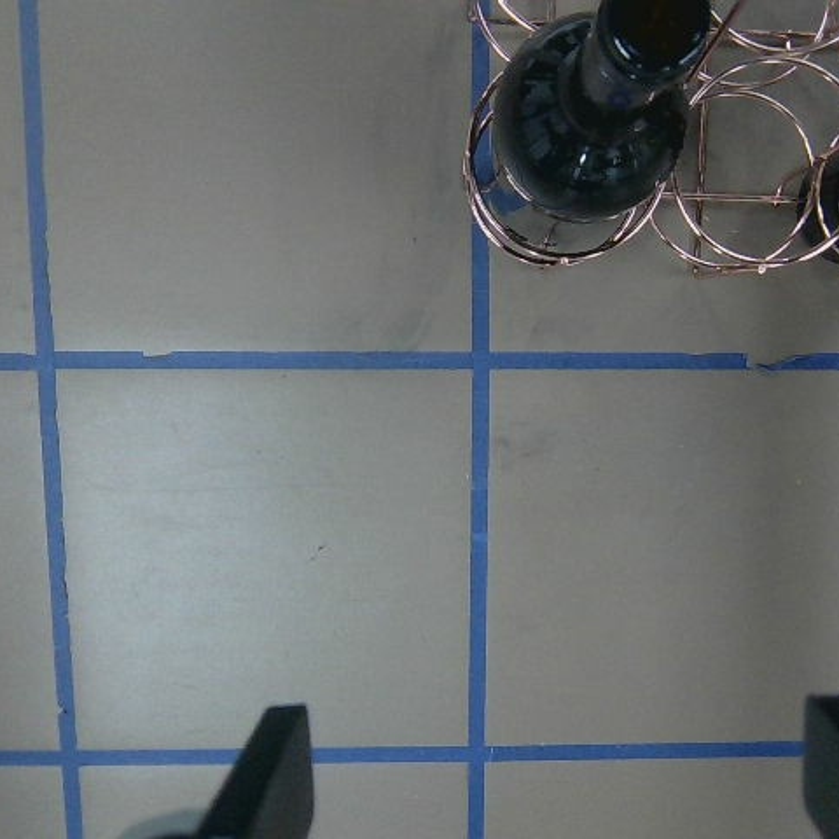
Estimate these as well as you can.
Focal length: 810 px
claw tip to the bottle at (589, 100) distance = 7 in
